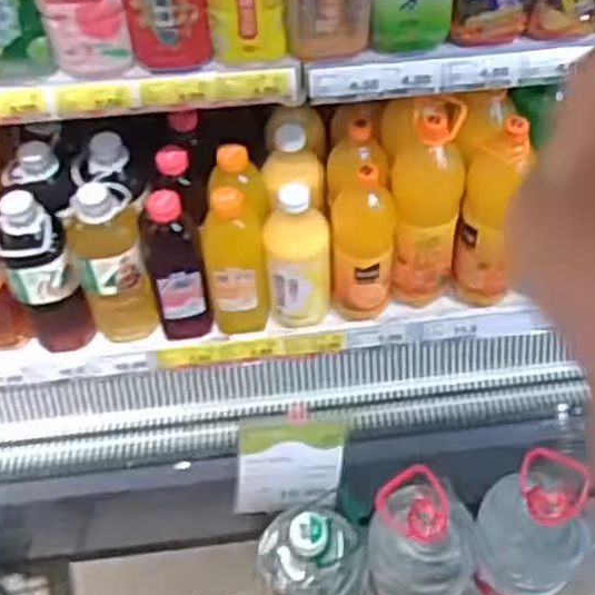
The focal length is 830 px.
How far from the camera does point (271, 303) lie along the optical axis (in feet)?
3.856

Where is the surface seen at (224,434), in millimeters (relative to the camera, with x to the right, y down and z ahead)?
(-102, 189, 1193)

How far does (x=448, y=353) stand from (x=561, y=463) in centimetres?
22.0

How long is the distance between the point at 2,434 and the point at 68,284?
0.273 metres

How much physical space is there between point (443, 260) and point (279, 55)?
393 millimetres

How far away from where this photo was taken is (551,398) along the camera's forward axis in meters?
1.213

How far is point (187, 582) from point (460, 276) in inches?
27.44

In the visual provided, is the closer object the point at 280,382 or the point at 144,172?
the point at 144,172

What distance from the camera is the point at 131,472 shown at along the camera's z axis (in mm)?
1186

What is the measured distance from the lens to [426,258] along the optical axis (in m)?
1.157

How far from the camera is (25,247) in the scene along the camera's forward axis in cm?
102.5

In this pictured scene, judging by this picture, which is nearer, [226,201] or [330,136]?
[226,201]

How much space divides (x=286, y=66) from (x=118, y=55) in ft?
0.625

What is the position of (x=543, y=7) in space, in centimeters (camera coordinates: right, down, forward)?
(28.6, -33.7, 92.8)

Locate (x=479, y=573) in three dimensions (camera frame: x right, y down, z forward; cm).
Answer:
(27.5, 41.1, 128.9)

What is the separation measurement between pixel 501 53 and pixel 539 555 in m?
0.733

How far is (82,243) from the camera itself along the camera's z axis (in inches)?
43.68

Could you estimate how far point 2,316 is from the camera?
118.7 centimetres

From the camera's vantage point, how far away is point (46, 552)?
1.298m

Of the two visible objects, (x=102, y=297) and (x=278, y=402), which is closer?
(x=102, y=297)

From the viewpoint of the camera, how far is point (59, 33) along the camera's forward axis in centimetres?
87.6
